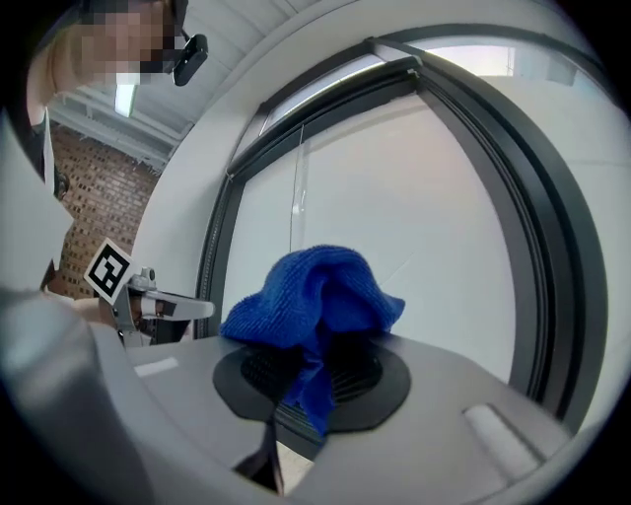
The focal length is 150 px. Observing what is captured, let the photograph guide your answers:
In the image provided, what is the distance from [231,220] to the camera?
1.963 ft

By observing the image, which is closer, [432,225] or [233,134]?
[432,225]

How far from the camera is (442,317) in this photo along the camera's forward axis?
16.6 cm

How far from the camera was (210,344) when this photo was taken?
5.7 centimetres

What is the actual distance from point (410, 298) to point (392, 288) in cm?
3.2

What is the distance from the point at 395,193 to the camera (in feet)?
0.85

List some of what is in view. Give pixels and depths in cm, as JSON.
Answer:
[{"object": "cloth", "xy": [311, 292], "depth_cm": 7.1}]

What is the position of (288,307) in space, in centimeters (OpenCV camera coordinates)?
(-1.3, 2.7, 6.5)

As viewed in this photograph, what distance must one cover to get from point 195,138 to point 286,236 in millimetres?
760

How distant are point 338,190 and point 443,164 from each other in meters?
0.23

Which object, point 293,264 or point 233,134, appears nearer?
point 293,264

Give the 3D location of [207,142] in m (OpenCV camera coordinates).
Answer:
(-0.576, -0.560, 0.581)

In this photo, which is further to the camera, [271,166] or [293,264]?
[271,166]

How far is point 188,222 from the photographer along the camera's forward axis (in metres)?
0.52

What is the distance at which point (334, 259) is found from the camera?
0.07 m

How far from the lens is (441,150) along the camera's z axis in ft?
0.72

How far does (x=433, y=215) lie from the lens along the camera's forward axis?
211mm

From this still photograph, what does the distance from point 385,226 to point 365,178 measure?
132 millimetres
